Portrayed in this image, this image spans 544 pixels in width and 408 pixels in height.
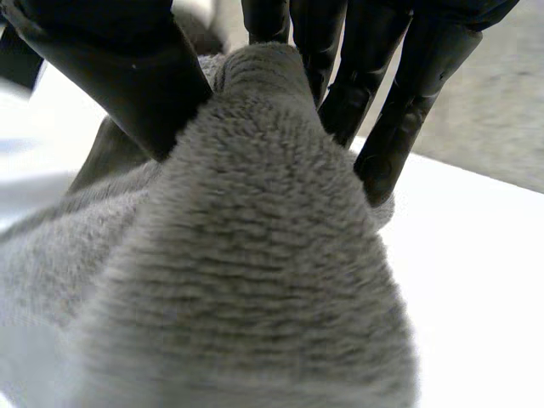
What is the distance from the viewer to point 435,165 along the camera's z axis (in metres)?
0.59

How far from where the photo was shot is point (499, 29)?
51.1cm

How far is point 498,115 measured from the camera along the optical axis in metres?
0.54

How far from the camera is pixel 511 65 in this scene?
20.21 inches

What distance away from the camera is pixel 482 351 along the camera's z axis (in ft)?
0.87

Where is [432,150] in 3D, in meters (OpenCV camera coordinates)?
(0.305, -0.094, 0.622)

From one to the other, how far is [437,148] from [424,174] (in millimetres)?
107

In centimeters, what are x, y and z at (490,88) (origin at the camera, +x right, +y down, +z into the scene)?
(36.0, -18.3, 53.8)

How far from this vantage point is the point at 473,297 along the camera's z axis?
0.30m

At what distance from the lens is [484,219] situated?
42.9cm

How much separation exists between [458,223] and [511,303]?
0.12 meters

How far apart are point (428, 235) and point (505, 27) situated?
14.81 inches

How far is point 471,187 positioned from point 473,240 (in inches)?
6.88

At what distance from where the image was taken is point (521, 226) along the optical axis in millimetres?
423

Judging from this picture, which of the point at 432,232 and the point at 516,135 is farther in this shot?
the point at 516,135

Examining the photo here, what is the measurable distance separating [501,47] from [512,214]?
0.27 meters

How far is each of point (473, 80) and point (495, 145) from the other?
0.379 feet

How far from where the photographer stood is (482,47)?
1.741ft

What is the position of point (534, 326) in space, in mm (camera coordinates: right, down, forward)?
(227, 108, 285)

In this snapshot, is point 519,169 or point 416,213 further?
point 519,169
